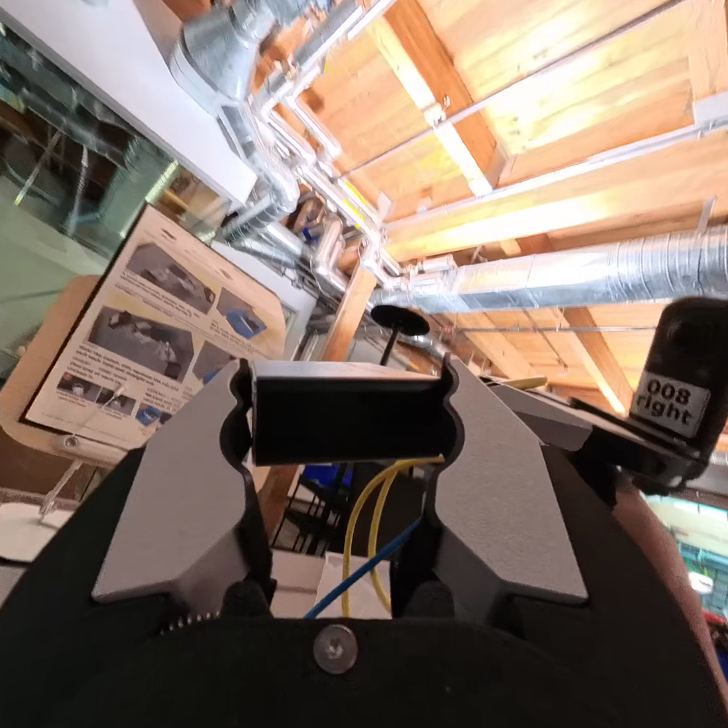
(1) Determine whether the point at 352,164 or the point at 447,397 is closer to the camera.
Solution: point at 447,397
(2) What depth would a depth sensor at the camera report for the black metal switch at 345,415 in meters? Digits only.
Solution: 0.12
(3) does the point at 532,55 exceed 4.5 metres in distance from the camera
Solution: No.
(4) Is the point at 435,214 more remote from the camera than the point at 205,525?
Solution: Yes.
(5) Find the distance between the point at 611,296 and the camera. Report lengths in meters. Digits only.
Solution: 2.59
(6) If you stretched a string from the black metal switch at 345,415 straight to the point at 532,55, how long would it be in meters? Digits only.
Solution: 3.00
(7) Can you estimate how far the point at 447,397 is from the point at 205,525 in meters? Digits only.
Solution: 0.07
